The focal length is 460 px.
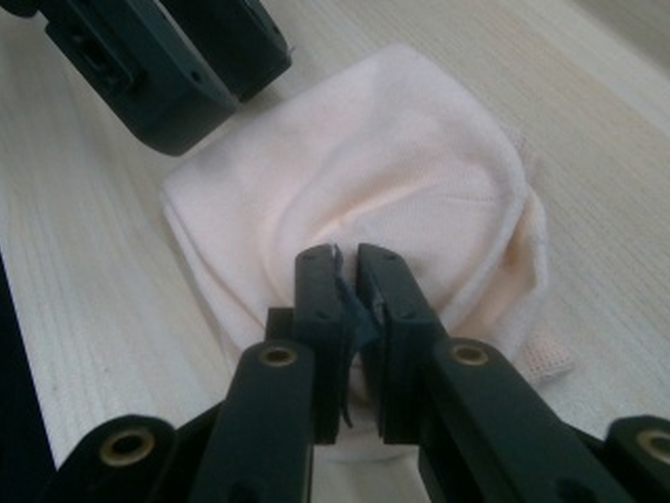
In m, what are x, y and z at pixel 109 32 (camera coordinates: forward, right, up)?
(0.094, -0.048, 0.047)

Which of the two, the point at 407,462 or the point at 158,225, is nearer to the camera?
the point at 407,462

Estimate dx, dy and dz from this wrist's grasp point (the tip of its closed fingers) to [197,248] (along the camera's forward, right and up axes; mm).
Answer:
(1, -36, 7)

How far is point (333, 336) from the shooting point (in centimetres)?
6.9

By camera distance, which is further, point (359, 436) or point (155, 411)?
point (155, 411)

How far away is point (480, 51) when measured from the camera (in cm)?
15.5

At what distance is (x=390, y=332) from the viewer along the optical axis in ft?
0.227

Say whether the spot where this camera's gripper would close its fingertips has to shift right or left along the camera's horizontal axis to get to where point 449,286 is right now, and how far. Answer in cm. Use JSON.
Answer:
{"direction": "right", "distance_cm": 2.1}

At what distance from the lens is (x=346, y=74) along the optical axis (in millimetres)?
121

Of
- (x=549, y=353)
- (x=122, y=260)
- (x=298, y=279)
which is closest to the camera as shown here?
(x=298, y=279)

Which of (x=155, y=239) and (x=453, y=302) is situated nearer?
(x=453, y=302)

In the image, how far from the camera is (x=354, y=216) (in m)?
0.098

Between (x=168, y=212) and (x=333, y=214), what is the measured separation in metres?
0.057

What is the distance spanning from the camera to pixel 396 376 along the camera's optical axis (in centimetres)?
7.0

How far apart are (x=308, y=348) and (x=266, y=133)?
0.070 m

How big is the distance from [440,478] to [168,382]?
0.082 meters

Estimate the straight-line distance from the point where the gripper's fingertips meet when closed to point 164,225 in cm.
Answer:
6.3

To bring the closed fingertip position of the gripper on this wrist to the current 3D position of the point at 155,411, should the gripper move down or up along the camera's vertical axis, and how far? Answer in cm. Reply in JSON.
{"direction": "down", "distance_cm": 3.6}

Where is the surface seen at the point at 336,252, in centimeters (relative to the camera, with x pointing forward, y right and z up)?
(9.2, 0.0, 0.0)

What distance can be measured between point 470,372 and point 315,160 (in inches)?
2.49

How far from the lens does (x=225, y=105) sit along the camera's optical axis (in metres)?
0.105

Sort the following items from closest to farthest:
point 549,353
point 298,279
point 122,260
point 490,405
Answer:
point 490,405 < point 298,279 < point 549,353 < point 122,260

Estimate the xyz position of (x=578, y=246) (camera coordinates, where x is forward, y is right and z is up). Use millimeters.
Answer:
(124, 64, 1)

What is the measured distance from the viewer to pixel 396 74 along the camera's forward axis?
0.375 ft

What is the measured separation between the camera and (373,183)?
0.100m

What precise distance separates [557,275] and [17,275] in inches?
6.28

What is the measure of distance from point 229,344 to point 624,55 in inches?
5.87
